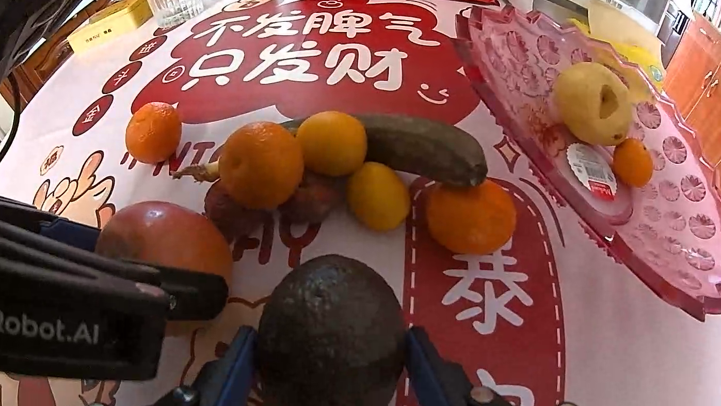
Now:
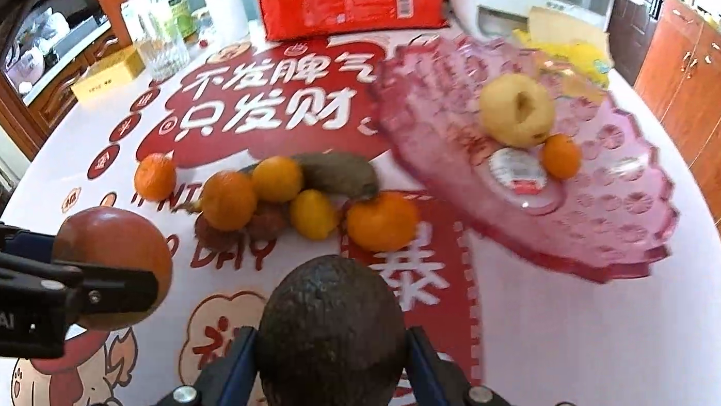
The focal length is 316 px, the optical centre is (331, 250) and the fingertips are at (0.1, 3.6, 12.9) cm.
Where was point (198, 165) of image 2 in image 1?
[210, 120]
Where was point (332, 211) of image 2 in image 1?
[405, 194]
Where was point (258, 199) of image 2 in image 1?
[304, 167]
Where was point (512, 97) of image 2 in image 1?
[596, 88]
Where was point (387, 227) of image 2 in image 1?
[480, 223]
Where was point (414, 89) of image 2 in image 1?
[491, 58]
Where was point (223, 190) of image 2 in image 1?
[257, 150]
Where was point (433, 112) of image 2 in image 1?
[508, 88]
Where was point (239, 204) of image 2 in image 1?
[280, 170]
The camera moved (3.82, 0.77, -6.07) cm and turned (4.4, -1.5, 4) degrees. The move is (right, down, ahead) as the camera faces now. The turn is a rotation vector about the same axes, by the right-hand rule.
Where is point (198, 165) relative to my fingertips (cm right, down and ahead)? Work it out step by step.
Match in image 1: (210, 120)
Lens distortion: noticeable, but triangulation still works here
Corrected for the turn = (210, 120) rotated by (-4.4, 1.5, -4) degrees = (215, 157)
Parallax in x = 215 − 198 = 17 px
Pixels from centre = 215 − 331 = -116 px
Depth = (focal length × move right − pixels from centre × move ahead) ÷ parallax = (316 × 3.82 − (-116) × (-6.07)) ÷ 17 = (1207.12 − 704.12) ÷ 17 = 503 ÷ 17 = 29.6 cm
Right of the camera ≈ -13.7 cm
Down from the camera ≈ -8.7 cm
From the fingertips = (right, down, depth) − fingertips = (-13.7, -8.7, 29.6) − (0.1, 3.6, 12.9) = (-13.8, -12.3, 16.7) cm
If I closed now, would that point be between the fingertips? no
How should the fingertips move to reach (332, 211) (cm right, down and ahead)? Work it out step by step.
Match in image 1: (405, 194)
Lens distortion: small
Corrected for the turn = (405, 194) rotated by (-4.4, 1.5, -4) degrees = (410, 213)
Parallax in x = 410 − 332 = 78 px
Pixels from centre = 410 − 331 = 79 px
Depth = (focal length × move right − pixels from centre × move ahead) ÷ parallax = (316 × 3.82 − 79 × (-6.07)) ÷ 78 = (1207.12 − (-479.53)) ÷ 78 = 1686.65 ÷ 78 = 21.6 cm
Right of the camera = (x − centre x) × depth ÷ focal length = (332 − 331) × 21.6 ÷ 316 = 0.1 cm
Down from the camera = (y − centre y) × depth ÷ focal length = (211 − 250) × 21.6 ÷ 316 = -2.7 cm
From the fingertips = (right, down, depth) − fingertips = (0.1, -2.7, 21.6) − (0.1, 3.6, 12.9) = (0.0, -6.3, 8.7) cm
If I closed now, would that point be between the fingertips? no
